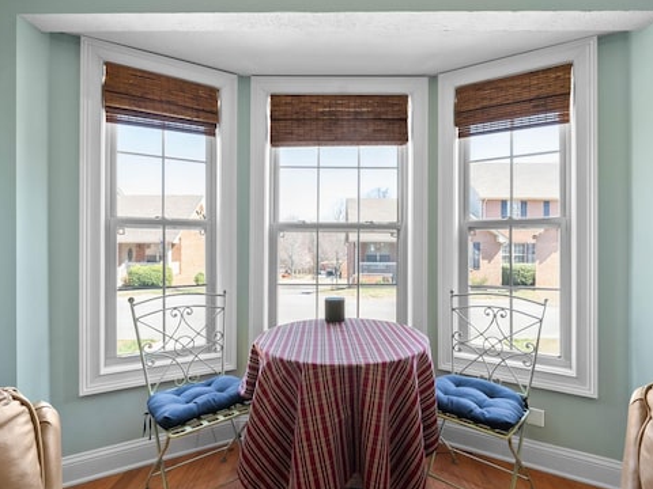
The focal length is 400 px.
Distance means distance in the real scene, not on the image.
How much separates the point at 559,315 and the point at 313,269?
1.58 meters

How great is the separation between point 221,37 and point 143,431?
2.34 meters

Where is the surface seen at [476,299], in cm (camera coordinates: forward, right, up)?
(261, 100, -36)

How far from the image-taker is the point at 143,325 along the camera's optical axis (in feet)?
8.10

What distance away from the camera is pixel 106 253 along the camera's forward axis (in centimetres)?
240

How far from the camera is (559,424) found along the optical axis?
2.28 metres

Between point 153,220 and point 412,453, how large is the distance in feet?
6.53

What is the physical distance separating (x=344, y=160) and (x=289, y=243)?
27.6 inches

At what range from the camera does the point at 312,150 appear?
279cm

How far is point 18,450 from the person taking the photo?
3.39 ft

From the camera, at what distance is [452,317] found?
8.58ft

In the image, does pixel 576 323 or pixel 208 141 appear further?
pixel 208 141

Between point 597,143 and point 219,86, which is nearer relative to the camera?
point 597,143

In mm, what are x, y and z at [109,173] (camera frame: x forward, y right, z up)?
(2407, -1299, 430)

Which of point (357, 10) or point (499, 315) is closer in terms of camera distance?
point (357, 10)

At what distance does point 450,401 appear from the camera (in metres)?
1.93

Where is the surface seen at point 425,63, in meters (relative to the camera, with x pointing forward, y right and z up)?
(2.52, 0.64, 1.17)

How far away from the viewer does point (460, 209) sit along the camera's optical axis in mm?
2648

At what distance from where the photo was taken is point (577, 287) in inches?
88.9

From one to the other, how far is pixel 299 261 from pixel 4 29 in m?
2.00

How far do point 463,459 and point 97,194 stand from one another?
270 cm
